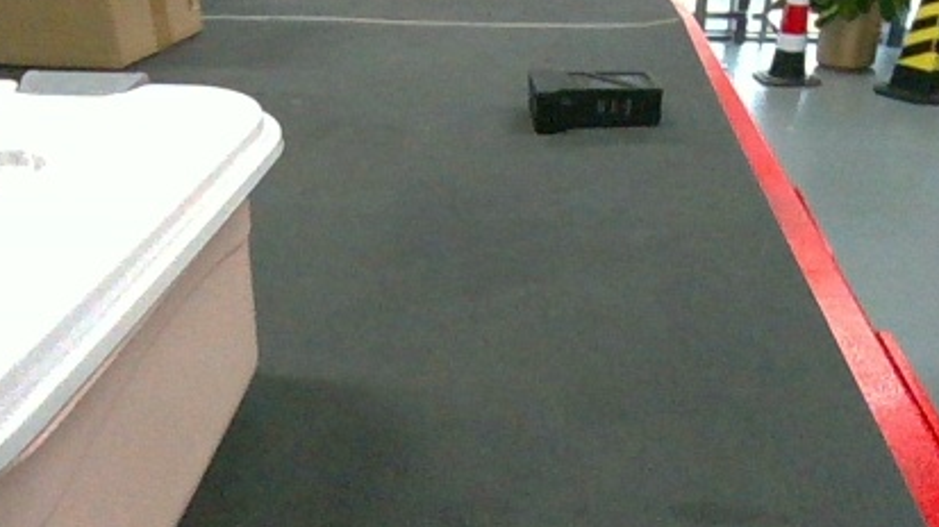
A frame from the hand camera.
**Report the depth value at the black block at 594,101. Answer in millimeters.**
Approx. 959 millimeters

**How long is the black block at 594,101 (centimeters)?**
Approx. 14.7 centimeters

